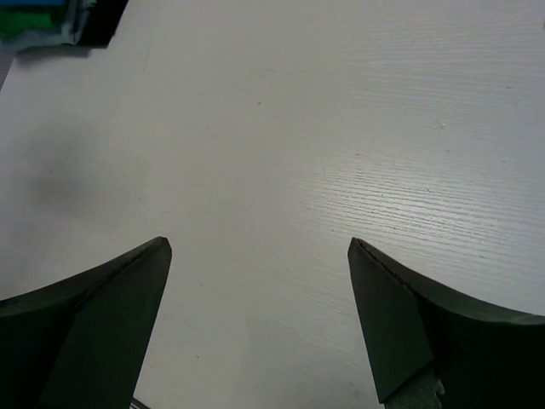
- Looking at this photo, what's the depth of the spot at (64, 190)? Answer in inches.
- 18.9 inches
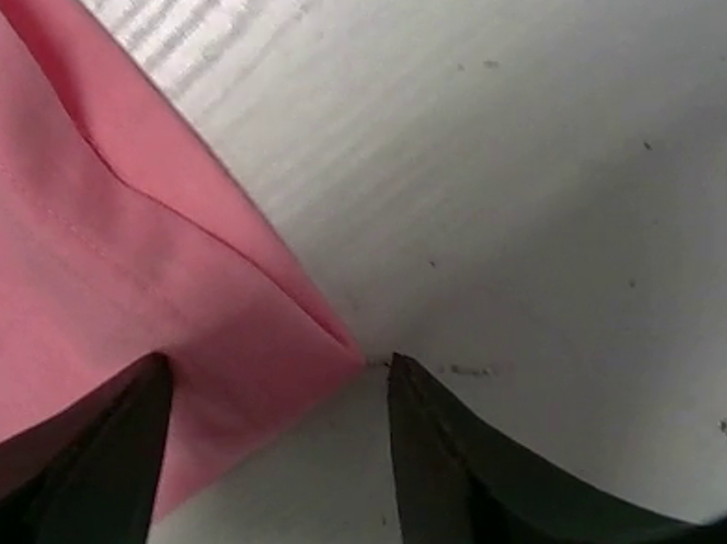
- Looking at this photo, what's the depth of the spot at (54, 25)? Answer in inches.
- 5.1 inches
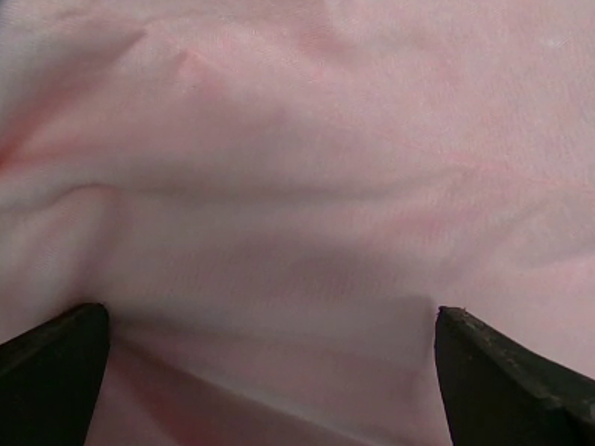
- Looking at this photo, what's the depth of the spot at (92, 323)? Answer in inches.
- 5.5 inches
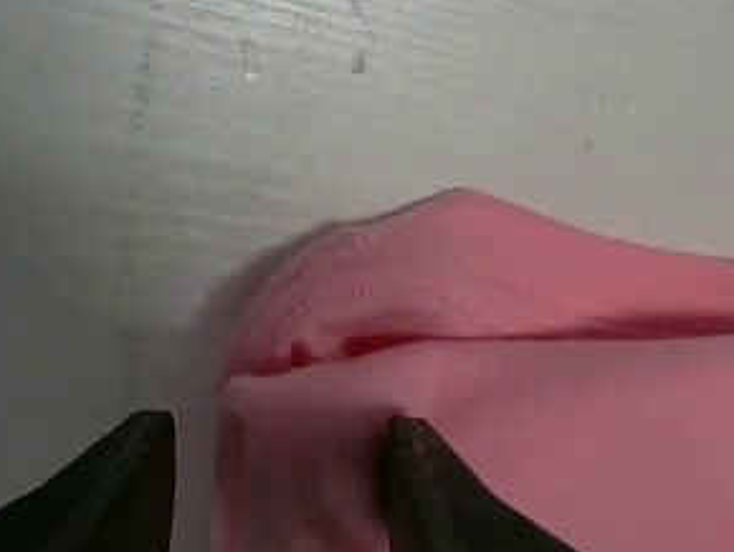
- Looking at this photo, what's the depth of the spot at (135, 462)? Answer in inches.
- 4.7 inches
